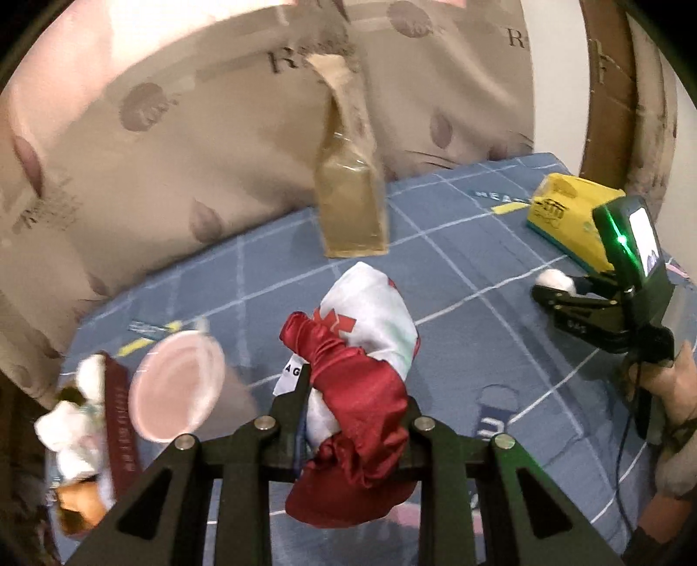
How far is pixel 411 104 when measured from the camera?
0.360 m

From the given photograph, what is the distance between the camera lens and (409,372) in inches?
8.64

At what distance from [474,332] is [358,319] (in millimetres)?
164

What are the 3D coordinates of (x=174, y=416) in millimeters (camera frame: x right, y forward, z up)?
(-151, 187, -104)

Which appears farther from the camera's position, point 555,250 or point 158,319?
point 158,319

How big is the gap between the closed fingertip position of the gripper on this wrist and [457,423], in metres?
0.119

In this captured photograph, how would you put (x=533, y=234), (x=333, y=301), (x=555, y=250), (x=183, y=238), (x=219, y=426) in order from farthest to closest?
(x=183, y=238), (x=533, y=234), (x=555, y=250), (x=219, y=426), (x=333, y=301)

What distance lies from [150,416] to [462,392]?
25.9 cm

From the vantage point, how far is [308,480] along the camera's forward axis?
83 mm

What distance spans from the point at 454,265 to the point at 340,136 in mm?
189

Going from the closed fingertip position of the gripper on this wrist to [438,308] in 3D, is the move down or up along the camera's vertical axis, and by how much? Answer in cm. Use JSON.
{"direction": "up", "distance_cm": 2.7}

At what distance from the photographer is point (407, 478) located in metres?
0.067

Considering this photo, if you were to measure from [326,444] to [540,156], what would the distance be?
2.429 ft

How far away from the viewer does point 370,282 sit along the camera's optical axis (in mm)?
125

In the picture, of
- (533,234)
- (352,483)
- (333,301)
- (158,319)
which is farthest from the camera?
(158,319)

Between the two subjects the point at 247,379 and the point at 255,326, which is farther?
the point at 255,326

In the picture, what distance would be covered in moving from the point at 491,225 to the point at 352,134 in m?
0.230

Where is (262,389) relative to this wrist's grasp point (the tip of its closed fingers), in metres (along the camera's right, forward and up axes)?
(-0.076, 0.103, -0.050)

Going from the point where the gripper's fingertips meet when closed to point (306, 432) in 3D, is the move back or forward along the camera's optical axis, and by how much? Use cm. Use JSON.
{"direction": "back", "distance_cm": 4.5}

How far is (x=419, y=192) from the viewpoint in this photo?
414mm

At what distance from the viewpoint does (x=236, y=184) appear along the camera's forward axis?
373 mm

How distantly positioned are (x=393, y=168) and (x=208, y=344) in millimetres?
425

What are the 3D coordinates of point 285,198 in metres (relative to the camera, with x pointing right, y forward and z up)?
(-0.099, 0.419, 0.171)

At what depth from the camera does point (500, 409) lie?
0.177 metres

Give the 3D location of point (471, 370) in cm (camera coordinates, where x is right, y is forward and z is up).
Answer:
(10.9, 20.6, -6.1)

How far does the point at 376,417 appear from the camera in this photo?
0.082m

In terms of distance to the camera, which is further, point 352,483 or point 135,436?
point 135,436
